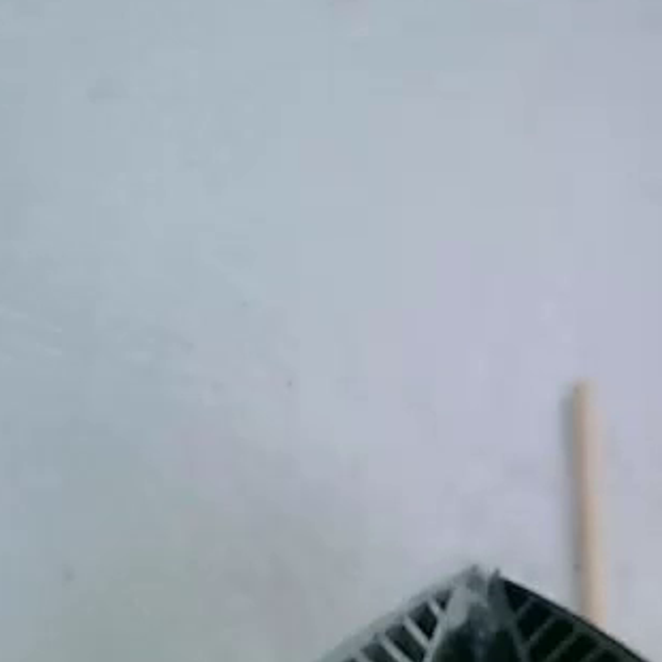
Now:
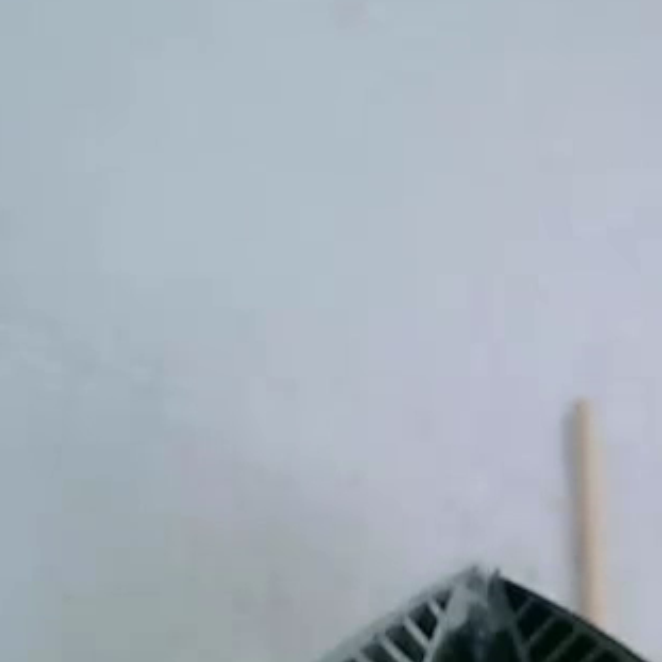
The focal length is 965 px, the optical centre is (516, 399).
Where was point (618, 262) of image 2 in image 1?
[616, 249]
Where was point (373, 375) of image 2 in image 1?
[374, 363]
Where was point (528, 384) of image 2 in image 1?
[528, 370]
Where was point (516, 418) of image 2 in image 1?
[515, 404]
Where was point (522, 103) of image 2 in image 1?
[521, 91]
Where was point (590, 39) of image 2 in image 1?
[589, 26]
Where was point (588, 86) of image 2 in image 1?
[587, 73]
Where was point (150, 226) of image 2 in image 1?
[153, 216]
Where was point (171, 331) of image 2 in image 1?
[175, 319]
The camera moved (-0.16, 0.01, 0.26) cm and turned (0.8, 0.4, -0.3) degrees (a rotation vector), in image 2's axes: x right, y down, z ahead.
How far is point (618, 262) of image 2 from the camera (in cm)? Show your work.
In image 1: (616, 249)
Lens distortion: small
Without the rotation = (616, 249) rotated by (-0.8, -0.4, 0.3) degrees = (610, 263)
Disparity in x = 610 - 618 = -8 px, too small to triangulate
Depth by eye ~ 22.4 cm
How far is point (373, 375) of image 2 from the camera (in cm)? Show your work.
In image 1: (374, 363)
Lens distortion: small
Without the rotation = (374, 363) rotated by (-0.8, -0.4, 0.3) degrees = (367, 376)
Disparity in x = 367 - 373 = -6 px, too small to triangulate
Depth by eye ~ 21.4 cm
